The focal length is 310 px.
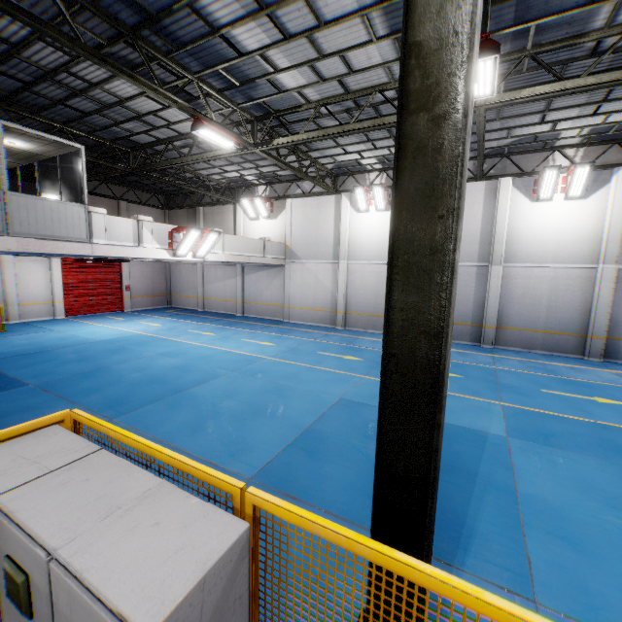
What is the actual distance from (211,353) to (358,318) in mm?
9075

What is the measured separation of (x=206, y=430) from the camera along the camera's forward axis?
6824 mm

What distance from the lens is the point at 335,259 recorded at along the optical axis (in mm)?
18859

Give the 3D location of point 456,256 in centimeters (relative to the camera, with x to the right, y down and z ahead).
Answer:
(94, -36, 202)

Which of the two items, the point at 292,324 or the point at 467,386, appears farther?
the point at 292,324

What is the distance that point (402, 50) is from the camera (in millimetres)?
2002

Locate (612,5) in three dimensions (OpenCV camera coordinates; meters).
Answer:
(6.27, -6.35, 6.46)

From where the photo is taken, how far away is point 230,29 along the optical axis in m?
7.34

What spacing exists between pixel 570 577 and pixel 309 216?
18399mm

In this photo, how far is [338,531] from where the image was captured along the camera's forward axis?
158cm

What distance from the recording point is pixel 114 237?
1102cm

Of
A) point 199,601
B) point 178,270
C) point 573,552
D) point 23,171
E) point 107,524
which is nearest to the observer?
point 199,601

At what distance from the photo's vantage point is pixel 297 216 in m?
19.8

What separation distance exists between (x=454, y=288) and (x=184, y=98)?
12258 mm

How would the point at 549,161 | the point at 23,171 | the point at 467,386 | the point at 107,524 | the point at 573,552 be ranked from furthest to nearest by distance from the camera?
the point at 23,171, the point at 549,161, the point at 467,386, the point at 573,552, the point at 107,524

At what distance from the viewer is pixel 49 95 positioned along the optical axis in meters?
10.7

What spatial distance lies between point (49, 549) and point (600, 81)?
1163cm

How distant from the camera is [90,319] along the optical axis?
19.7 meters

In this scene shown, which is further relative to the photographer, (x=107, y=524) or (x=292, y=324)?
(x=292, y=324)

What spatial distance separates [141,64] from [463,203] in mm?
10833

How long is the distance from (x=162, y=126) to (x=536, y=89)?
12785 millimetres

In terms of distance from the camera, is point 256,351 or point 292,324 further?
point 292,324

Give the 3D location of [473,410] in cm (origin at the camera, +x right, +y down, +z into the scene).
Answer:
(430, 263, 821)
